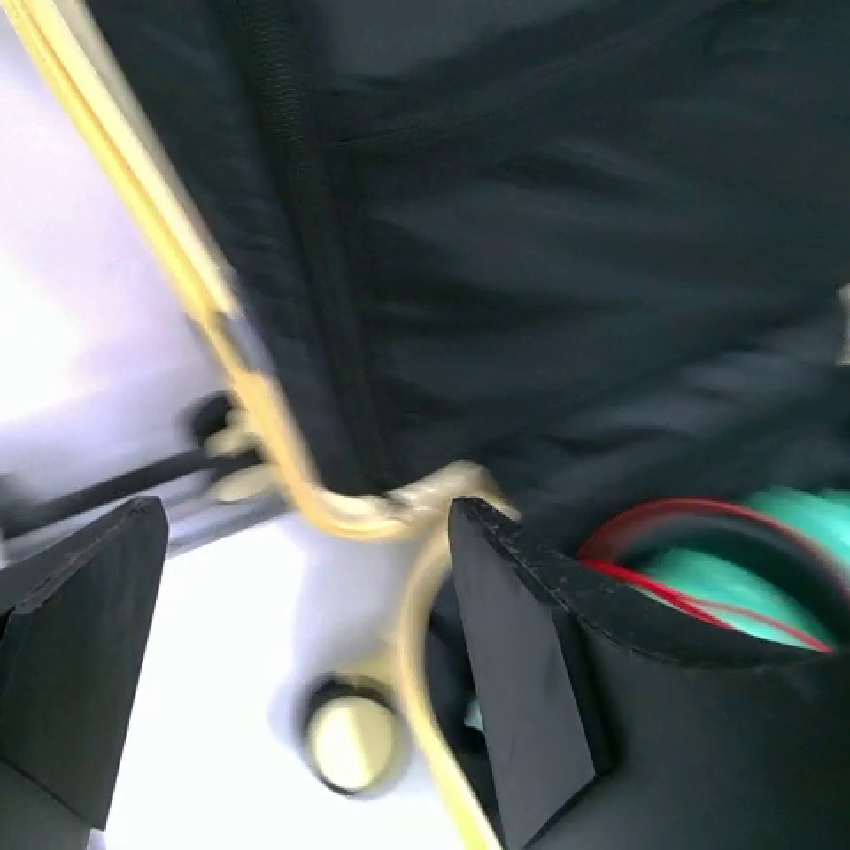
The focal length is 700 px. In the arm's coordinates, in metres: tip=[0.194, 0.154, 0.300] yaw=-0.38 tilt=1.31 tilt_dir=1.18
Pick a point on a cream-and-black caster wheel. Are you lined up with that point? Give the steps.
Cream-and-black caster wheel: pixel (355, 742)
Spot straight below the gripper: (303, 661)
Offset right in the image ≈ 0.028 m
Offset up in the image ≈ -0.046 m
Image right, in the arm's axes = (cos(yaw), sin(yaw)) = (cos(-0.38), sin(-0.38)) = (0.929, -0.371)
Image up, in the arm's axes = (-sin(yaw), cos(yaw)) = (0.371, 0.929)
Move = offset right · image right + offset up · image up = 0.028 · (0.929, -0.371) + (-0.046) · (0.371, 0.929) = (0.009, -0.053) m
Target = tip + move = (0.194, 0.154) + (0.009, -0.053) = (0.203, 0.101) m
Length of the move = √(0.009² + (-0.053)²) = 0.054 m
Lined up (within 0.02 m)? 0.054 ≥ 0.02, so no
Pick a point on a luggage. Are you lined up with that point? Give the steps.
Luggage: pixel (525, 255)
Spot straight below the gripper: (303, 661)
Offset right in the image ≈ 0.080 m
Offset up in the image ≈ 0.116 m
Image right, in the arm's axes = (cos(yaw), sin(yaw)) = (cos(-0.38), sin(-0.38)) = (0.929, -0.371)
Image up, in the arm's axes = (-sin(yaw), cos(yaw)) = (0.371, 0.929)
Move = offset right · image right + offset up · image up = 0.080 · (0.929, -0.371) + 0.116 · (0.371, 0.929) = (0.117, 0.078) m
Target = tip + move = (0.194, 0.154) + (0.117, 0.078) = (0.311, 0.232) m
Length of the move = √(0.117² + 0.078²) = 0.141 m
Lined up (within 0.02 m)? 0.141 ≥ 0.02, so no
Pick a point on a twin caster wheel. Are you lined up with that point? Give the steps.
Twin caster wheel: pixel (213, 424)
Spot straight below the gripper: (303, 661)
Offset right in the image ≈ -0.054 m
Offset up in the image ≈ 0.124 m
Image right, in the arm's axes = (cos(yaw), sin(yaw)) = (cos(-0.38), sin(-0.38)) = (0.929, -0.371)
Image up, in the arm's axes = (-sin(yaw), cos(yaw)) = (0.371, 0.929)
Move = offset right · image right + offset up · image up = -0.054 · (0.929, -0.371) + 0.124 · (0.371, 0.929) = (-0.004, 0.135) m
Target = tip + move = (0.194, 0.154) + (-0.004, 0.135) = (0.190, 0.289) m
Length of the move = √((-0.004)² + 0.135²) = 0.135 m
Lined up (within 0.02 m)? 0.135 ≥ 0.02, so no
